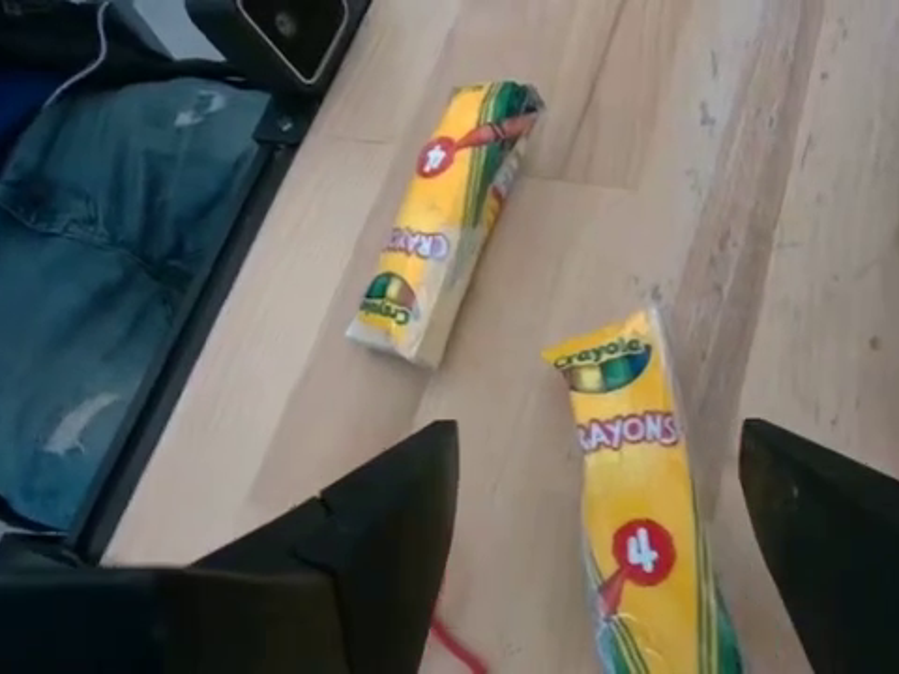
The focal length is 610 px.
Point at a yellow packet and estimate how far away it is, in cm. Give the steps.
Position in the image: (667, 633)
Edge pixels: (585, 516), (691, 491)
Span in the image = √((691 - 585)² + (516 - 491)²) = 109 px
Physical span ≈ 2.6 cm
Depth = focal length · physical span / span in the image = 610 · 2.6 / 109 = 14.6 cm
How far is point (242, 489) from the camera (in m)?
0.199
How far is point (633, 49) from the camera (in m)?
0.223
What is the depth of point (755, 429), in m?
0.102
